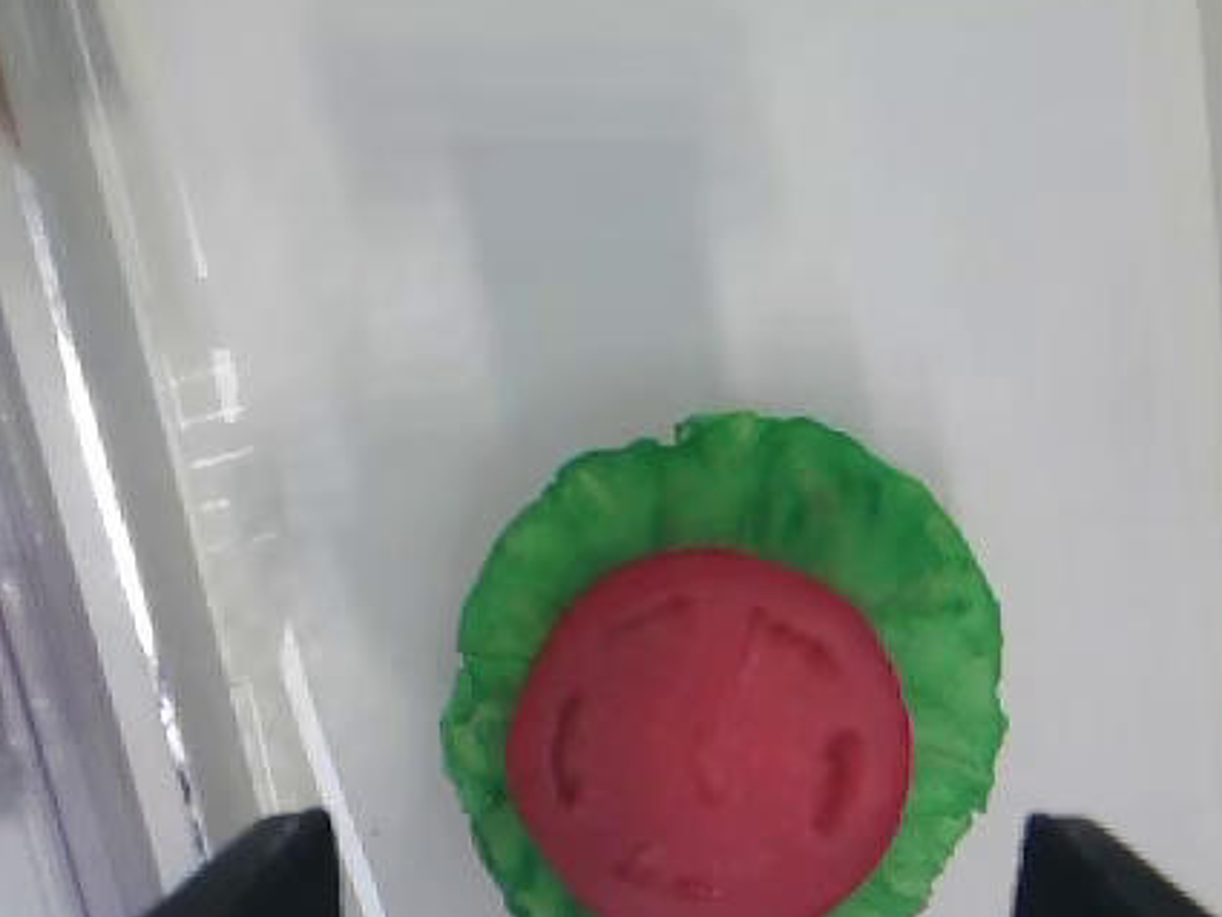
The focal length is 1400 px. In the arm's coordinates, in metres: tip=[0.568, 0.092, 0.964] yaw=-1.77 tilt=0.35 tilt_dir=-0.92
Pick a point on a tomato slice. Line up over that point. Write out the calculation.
Tomato slice: at (708, 743)
Where the gripper would land: (476, 598)
Offset right in the image: about 0.045 m
Offset up in the image: about -0.031 m
Image right, in the arm's axes = (cos(yaw), sin(yaw)) = (cos(-1.77), sin(-1.77)) = (-0.198, -0.980)
Image up, in the arm's axes = (-sin(yaw), cos(yaw)) = (0.980, -0.198)
Move = offset right * image right + offset up * image up = 0.045 * (-0.198, -0.980) + (-0.031) * (0.980, -0.198) = (-0.039, -0.038) m
Goal = tip + move = (0.568, 0.092) + (-0.039, -0.038) = (0.529, 0.054) m
Distance to move = sqrt((-0.039)^2 + (-0.038)^2) = 0.054 m
Lined up before moving (within 0.02 m)? 0.054 >= 0.02, so no
